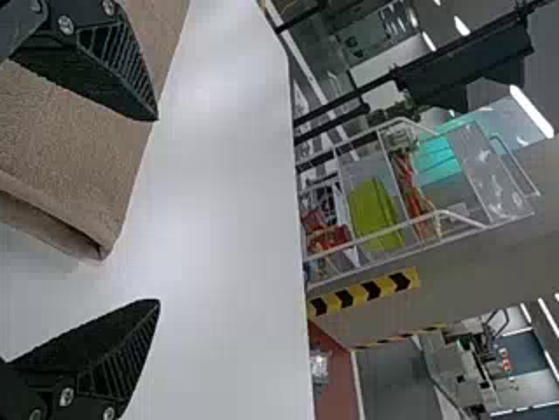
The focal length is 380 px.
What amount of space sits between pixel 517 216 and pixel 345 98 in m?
1.259

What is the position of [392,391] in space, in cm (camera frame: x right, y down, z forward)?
(114.5, 183.4, 376.2)

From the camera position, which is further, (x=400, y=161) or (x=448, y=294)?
(x=448, y=294)

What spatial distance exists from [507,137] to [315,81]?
170.11 inches

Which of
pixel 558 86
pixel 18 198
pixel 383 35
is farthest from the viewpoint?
pixel 383 35

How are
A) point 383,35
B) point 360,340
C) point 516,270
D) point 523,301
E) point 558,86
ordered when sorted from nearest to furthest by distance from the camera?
1. point 516,270
2. point 523,301
3. point 360,340
4. point 558,86
5. point 383,35

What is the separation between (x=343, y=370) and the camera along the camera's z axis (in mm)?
2861

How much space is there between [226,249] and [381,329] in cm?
257.1

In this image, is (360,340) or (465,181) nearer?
(465,181)

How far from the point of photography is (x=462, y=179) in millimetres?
2516

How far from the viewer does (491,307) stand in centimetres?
254.6

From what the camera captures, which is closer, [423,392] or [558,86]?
[558,86]

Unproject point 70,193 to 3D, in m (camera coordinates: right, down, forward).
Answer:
(-0.159, -0.013, 0.300)

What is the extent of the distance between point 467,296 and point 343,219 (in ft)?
3.202

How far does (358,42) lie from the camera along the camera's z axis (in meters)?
10.622

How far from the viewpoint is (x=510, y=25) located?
6.739ft

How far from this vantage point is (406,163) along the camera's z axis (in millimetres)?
2067

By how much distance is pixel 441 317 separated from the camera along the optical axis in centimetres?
264.5

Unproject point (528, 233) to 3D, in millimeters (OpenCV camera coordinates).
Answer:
(1412, 134, 2043)

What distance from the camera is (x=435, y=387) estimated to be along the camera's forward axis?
5853 mm

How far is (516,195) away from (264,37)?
1436 mm

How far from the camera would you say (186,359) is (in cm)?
35.4

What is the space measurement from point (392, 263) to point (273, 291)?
193.5 centimetres
